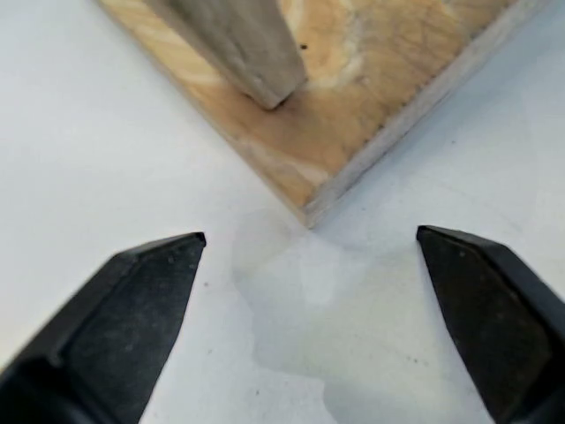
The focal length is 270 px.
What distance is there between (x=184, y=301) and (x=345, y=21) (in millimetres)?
119

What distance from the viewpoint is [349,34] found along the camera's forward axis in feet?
0.336

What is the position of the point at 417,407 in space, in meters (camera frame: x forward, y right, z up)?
(0.086, 0.040, -0.059)

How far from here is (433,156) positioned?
0.110m

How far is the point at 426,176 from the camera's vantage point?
10.9 cm

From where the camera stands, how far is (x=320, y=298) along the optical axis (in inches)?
4.06

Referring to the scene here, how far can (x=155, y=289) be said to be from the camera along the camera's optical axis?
2.78 inches

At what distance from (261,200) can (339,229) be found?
3.6 cm

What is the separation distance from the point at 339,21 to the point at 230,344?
133 millimetres

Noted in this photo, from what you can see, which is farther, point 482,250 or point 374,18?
point 374,18

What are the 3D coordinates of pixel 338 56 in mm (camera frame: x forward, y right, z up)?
(101, 17, 64)

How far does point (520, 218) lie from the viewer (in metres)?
0.099

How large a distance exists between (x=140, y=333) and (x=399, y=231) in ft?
0.300

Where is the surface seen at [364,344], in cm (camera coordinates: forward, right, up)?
(9.5, 2.6, -4.2)

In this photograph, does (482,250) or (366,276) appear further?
(366,276)

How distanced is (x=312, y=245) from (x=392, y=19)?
9.1 centimetres

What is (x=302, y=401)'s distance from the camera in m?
0.094

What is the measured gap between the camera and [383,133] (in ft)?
0.304

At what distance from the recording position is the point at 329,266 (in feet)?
0.348
